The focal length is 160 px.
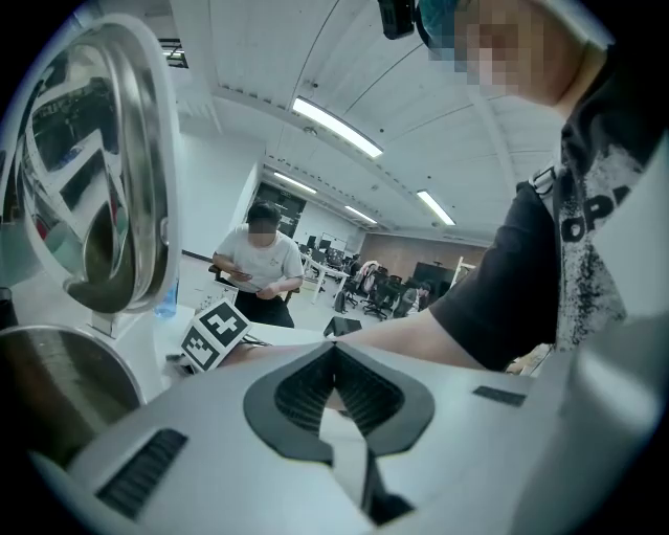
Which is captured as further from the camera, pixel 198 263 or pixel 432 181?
pixel 198 263

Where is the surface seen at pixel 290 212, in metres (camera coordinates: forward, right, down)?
(4.710, -1.383, -1.749)

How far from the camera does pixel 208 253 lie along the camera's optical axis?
9.424 feet

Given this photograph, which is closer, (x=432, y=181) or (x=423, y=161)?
(x=423, y=161)

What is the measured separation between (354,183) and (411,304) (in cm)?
305.3

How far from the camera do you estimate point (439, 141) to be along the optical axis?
1462 mm

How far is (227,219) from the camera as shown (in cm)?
288.8

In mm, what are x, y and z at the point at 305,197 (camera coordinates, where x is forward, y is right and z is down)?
(4534, -895, -2145)

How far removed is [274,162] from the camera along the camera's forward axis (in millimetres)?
3557

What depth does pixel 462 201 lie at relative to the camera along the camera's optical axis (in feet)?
7.823

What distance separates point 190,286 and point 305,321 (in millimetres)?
1783

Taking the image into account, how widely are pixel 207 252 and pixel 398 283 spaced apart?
4.197 m

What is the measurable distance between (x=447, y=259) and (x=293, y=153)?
4.626 metres

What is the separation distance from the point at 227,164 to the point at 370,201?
3699mm

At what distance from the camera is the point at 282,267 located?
1.130m

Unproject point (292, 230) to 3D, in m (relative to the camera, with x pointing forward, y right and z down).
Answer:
(4.862, -1.335, -1.170)

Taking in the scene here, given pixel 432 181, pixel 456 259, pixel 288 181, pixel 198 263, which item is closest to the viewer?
pixel 432 181

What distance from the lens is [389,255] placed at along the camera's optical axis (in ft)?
16.810

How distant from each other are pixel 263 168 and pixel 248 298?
4.474 metres

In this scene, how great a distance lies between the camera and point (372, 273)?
3.924 metres

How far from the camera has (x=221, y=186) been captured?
265.3cm

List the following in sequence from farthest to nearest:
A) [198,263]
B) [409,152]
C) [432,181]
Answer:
[198,263] → [432,181] → [409,152]

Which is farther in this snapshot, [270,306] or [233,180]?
[233,180]
